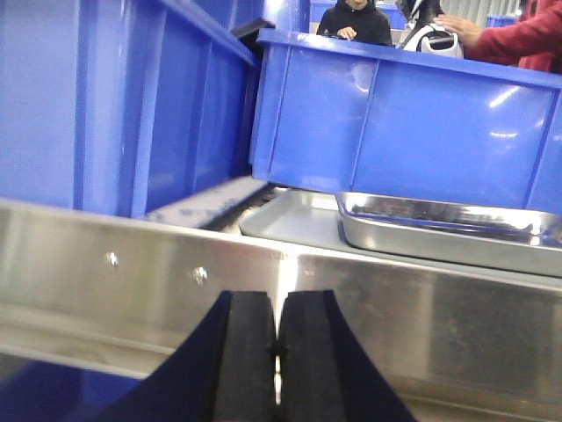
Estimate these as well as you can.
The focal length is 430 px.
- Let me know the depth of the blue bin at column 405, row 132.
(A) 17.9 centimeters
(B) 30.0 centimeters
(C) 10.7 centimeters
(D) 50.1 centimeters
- D
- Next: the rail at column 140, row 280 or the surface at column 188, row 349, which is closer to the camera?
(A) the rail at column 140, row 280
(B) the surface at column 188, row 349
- B
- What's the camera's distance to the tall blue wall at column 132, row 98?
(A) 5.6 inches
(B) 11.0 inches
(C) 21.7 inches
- B
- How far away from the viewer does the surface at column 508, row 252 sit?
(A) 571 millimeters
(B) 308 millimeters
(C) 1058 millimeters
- B
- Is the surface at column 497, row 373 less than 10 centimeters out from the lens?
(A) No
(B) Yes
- A
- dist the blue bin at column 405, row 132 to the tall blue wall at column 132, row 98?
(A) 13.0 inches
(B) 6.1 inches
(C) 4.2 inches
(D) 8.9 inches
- A
